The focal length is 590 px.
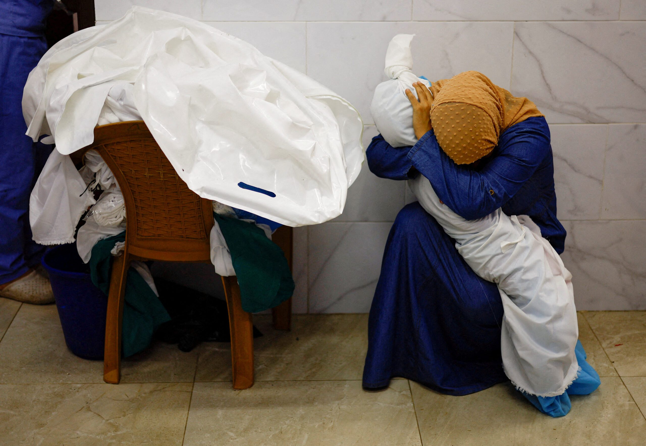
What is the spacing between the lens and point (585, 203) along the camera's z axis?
6.97 feet

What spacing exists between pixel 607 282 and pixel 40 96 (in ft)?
6.61

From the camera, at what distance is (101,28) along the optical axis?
66.6 inches

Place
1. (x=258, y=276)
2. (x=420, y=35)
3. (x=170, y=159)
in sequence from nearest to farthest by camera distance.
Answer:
1. (x=170, y=159)
2. (x=258, y=276)
3. (x=420, y=35)

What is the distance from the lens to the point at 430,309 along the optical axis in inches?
69.5

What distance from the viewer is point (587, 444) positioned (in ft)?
5.17

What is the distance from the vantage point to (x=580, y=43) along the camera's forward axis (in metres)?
1.97

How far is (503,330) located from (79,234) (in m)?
1.26

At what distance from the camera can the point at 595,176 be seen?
210 centimetres

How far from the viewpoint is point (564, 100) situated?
2.02 metres

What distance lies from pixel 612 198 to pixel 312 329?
1.18 meters

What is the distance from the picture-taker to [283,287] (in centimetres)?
176

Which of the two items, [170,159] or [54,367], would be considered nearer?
[170,159]

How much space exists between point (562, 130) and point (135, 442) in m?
1.68

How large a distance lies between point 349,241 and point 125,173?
88 cm

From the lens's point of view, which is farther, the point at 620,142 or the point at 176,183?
the point at 620,142

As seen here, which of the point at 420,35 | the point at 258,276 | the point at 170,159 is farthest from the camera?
the point at 420,35

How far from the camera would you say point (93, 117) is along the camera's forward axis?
1.44m

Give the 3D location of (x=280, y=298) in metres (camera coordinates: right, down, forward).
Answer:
(-0.13, 0.23, 1.75)

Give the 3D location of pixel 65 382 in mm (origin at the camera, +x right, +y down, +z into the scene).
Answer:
(-778, 484, 1784)

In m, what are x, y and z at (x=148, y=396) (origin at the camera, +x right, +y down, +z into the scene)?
(-0.51, 0.51, 1.73)

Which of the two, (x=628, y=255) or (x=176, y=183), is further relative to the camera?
(x=628, y=255)

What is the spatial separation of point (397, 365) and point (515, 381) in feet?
1.16
